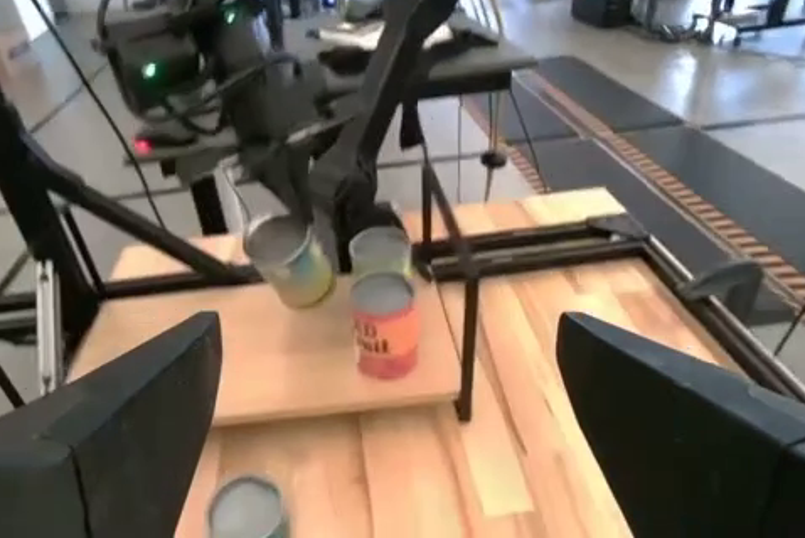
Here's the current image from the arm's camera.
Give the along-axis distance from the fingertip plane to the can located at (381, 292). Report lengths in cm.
36.4 centimeters

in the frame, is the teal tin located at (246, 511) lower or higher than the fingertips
lower

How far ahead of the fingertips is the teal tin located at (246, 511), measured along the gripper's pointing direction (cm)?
24.4 centimeters

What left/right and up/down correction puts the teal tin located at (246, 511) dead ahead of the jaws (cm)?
left by 9.2 centimeters, down by 31.0 centimeters

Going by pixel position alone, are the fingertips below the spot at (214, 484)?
no

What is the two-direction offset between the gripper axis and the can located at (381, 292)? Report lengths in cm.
right by 2.2 centimeters, down by 16.9 centimeters

